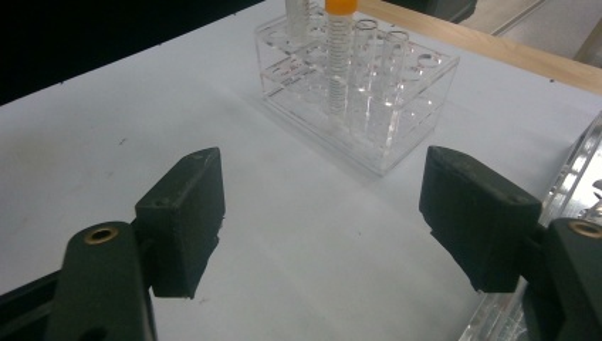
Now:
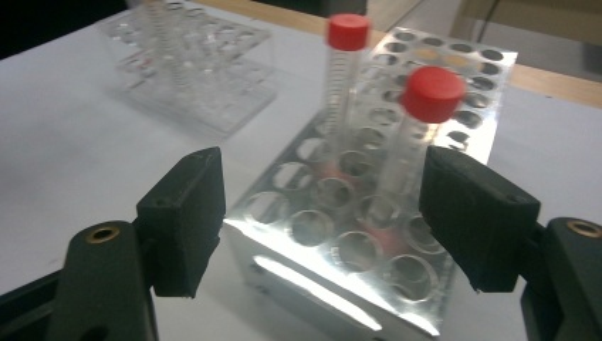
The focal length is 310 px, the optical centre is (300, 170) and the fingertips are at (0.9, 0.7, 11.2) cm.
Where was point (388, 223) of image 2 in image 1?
out of view
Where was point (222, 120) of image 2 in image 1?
[378, 154]
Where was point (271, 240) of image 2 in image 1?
out of view
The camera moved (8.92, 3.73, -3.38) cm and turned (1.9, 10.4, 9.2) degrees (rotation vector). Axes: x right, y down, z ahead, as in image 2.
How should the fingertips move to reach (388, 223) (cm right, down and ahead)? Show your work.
Same point in image 1: out of view, so can't triangulate
Depth ≈ 14.3 cm
Right of the camera = (x − centre x) × depth ÷ focal length = (388 − 300) × 14.3 ÷ 310 = 4.1 cm
Down from the camera = (y − centre y) × depth ÷ focal length = (223 − 170) × 14.3 ÷ 310 = 2.4 cm
Offset = (right, down, depth) − fingertips = (4.1, 2.4, 14.3) − (0.9, 0.7, 11.2) = (3.2, 1.7, 3.1) cm
Between the fingers? no
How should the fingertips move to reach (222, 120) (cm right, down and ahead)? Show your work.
Same point in image 1: (378, 154)
Lens distortion: small
Corrected for the turn = (378, 154) rotated by (-1.9, -10.4, -9.2) degrees = (318, 157)
Parallax in x = 318 − 222 = 96 px
Pixels from centre = 318 − 300 = 18 px
Depth = (focal length × move right − pixels from centre × move ahead) ÷ parallax = (310 × 8.92 − 18 × (-3.38)) ÷ 96 = (2765.2 − (-60.84)) ÷ 96 = 2826.04 ÷ 96 = 29.4 cm
Right of the camera = (x − centre x) × depth ÷ focal length = (222 − 300) × 29.4 ÷ 310 = -7.4 cm
Down from the camera = (y − centre y) × depth ÷ focal length = (120 − 170) × 29.4 ÷ 310 = -4.7 cm
Offset = (right, down, depth) − fingertips = (-7.4, -4.7, 29.4) − (0.9, 0.7, 11.2) = (-8.3, -5.4, 18.2) cm
Between the fingers? no
